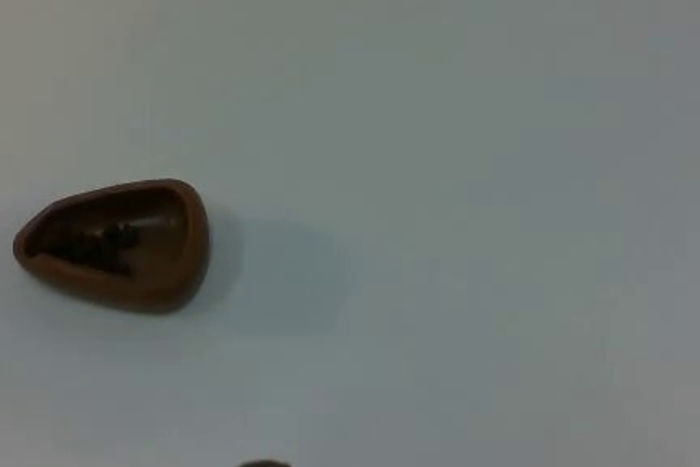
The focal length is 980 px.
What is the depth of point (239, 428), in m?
0.44
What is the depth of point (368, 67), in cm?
60.6
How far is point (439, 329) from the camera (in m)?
0.48
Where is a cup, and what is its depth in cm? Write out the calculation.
Pixel: (174, 248)
Opposite edges: (13, 247), (209, 247)
Span in the image = 209 - 13 = 196 px
Real span ≈ 9.7 cm
Depth = focal length * real span / span in the image = 980 * 9.7 / 196 = 48.5 cm
